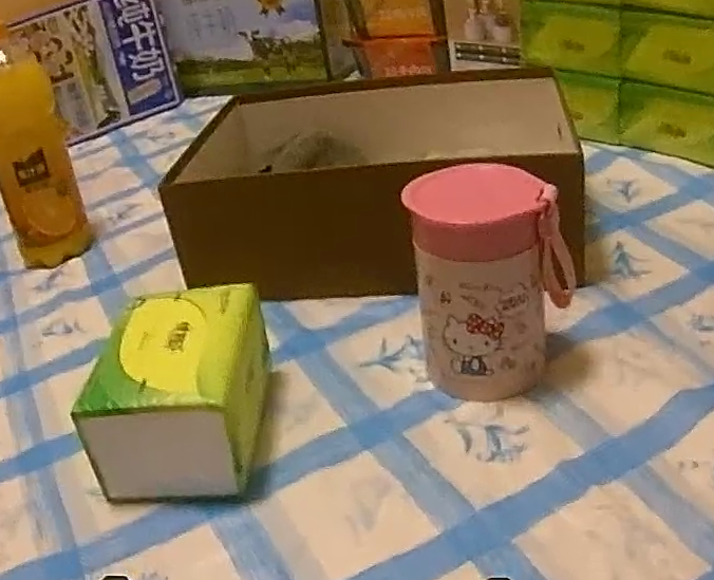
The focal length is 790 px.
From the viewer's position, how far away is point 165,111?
126.3 cm

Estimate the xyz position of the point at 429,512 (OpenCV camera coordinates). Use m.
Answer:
(0.043, 0.130, 0.450)

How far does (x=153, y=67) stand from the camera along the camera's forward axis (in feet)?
4.044

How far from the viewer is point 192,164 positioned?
0.715 m

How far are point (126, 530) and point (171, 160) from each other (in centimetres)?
67.6

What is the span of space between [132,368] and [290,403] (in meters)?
0.128

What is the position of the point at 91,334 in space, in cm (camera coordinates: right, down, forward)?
(-23.8, 3.6, 68.2)

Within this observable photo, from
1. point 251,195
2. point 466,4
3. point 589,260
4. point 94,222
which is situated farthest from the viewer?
point 466,4

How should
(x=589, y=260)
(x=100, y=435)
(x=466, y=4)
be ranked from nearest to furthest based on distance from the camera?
(x=100, y=435) → (x=589, y=260) → (x=466, y=4)

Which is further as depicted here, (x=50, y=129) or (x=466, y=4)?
(x=466, y=4)

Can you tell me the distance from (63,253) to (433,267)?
0.497m

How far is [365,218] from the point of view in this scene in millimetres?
622

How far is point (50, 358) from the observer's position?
659mm

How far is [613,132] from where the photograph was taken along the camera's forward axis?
2.885 ft

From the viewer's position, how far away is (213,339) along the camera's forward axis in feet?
1.612

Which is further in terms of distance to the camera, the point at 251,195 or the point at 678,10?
the point at 678,10

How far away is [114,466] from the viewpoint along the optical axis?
1.536 ft

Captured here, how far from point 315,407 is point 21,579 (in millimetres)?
233

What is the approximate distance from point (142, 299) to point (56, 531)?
174 millimetres

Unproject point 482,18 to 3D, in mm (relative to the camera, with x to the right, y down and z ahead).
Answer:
(163, -354, 975)

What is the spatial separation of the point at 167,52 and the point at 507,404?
3.106 ft

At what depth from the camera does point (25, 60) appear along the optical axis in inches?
29.89

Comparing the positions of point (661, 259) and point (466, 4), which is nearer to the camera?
point (661, 259)
